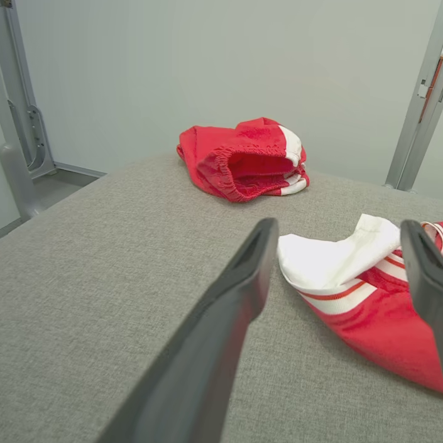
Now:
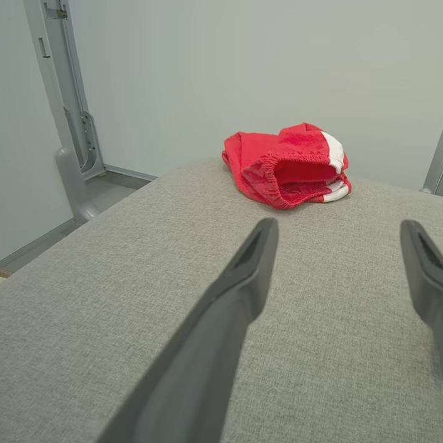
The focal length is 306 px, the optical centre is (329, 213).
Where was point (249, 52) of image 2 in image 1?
[209, 46]
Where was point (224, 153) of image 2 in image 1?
[179, 147]
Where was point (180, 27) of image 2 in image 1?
[135, 19]
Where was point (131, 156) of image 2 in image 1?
[84, 153]
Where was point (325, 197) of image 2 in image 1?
[282, 190]
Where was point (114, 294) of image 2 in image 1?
[56, 289]
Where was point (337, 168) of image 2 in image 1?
[294, 161]
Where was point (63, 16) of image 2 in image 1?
[8, 4]
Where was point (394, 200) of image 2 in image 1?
[352, 193]
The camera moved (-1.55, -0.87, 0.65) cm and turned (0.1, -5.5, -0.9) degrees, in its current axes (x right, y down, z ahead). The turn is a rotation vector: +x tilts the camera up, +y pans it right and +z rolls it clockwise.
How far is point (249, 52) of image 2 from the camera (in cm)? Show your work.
Match in image 1: (209, 46)
Lens distortion: small
Without the rotation = (209, 46) rotated by (-0.1, 5.5, 0.9) degrees = (244, 50)
Shift in x = 244 − 249 = -5 px, too small to triangulate
Depth by eye ≈ 70.0 cm
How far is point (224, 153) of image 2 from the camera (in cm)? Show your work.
Match in image 1: (179, 147)
Lens distortion: small
Without the rotation = (179, 147) rotated by (-0.1, 5.5, 0.9) degrees = (215, 148)
Shift in x = 215 − 224 = -9 px, too small to triangulate
Depth by eye ≈ 41.7 cm
